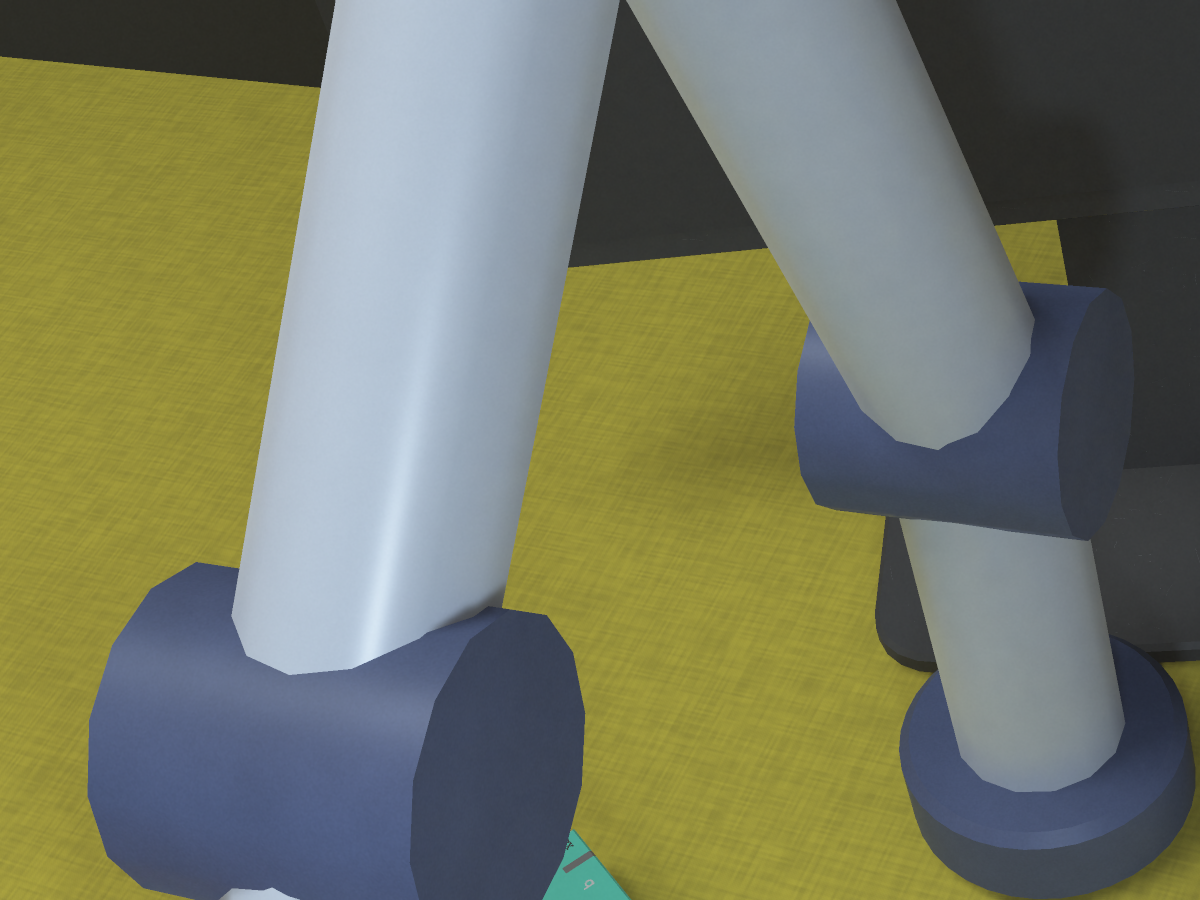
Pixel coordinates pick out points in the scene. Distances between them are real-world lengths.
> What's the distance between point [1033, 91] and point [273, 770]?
about 43 cm
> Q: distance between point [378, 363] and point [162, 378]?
about 70 cm
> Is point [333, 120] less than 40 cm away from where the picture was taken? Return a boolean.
false
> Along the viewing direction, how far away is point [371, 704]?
about 52 cm
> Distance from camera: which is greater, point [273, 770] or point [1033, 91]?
point [1033, 91]
